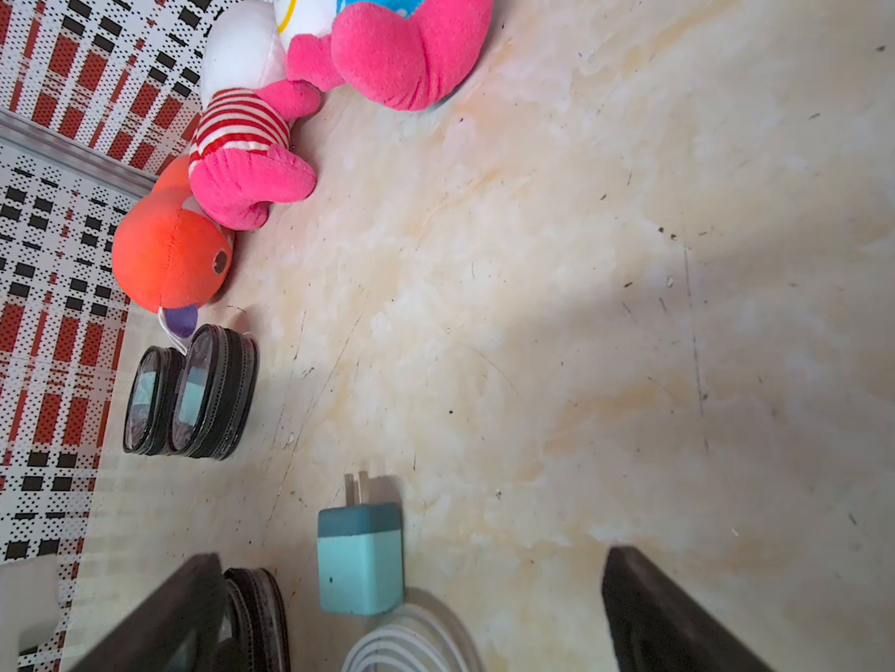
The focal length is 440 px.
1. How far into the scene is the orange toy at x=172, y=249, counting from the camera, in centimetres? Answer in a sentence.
From the viewpoint of this photo, the orange toy at x=172, y=249 is 37.9 centimetres away.
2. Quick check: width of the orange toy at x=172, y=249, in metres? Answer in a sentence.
The physical width of the orange toy at x=172, y=249 comes out to 0.097 metres.
